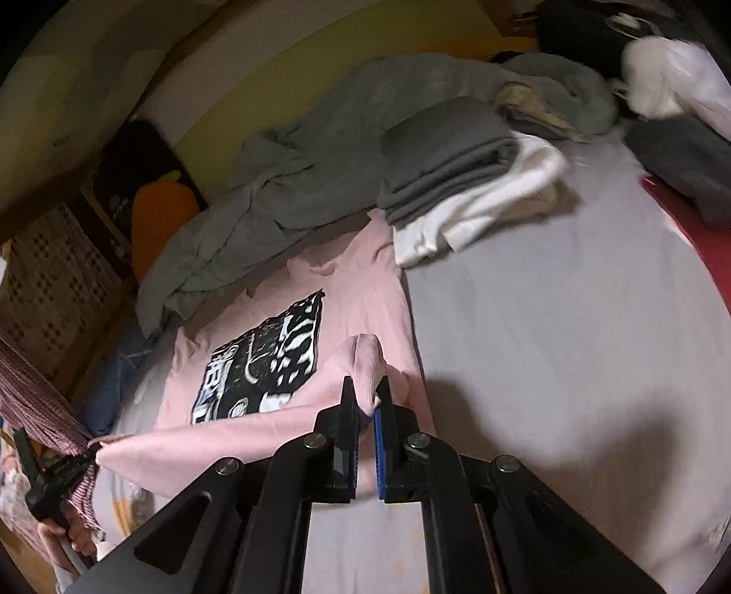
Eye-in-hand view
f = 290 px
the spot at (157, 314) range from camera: 752 millimetres
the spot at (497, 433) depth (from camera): 145 millimetres
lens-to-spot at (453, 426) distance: 163 millimetres
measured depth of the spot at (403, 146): 309 millimetres
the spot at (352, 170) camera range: 538 millimetres
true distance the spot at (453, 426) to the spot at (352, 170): 510 millimetres
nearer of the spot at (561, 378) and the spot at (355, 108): the spot at (561, 378)
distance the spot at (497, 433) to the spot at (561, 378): 53 millimetres
